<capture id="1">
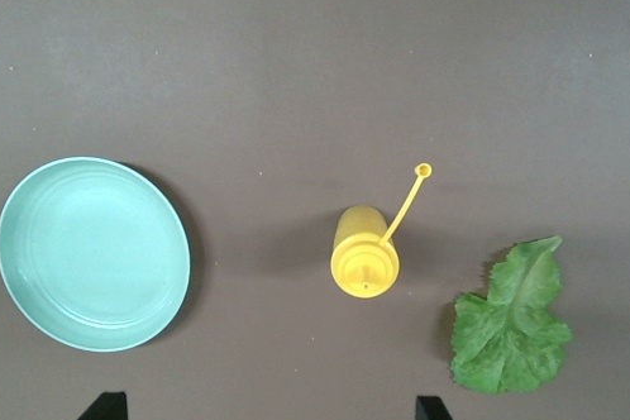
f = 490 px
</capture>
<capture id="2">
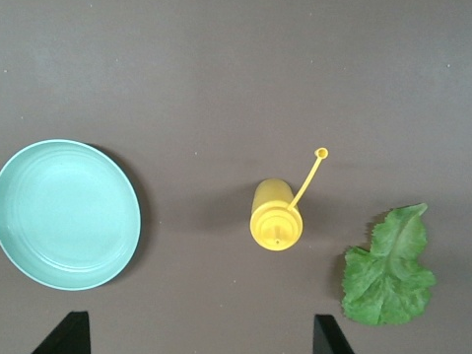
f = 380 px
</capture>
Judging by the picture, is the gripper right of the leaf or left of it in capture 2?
Left

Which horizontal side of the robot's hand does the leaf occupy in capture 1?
Right

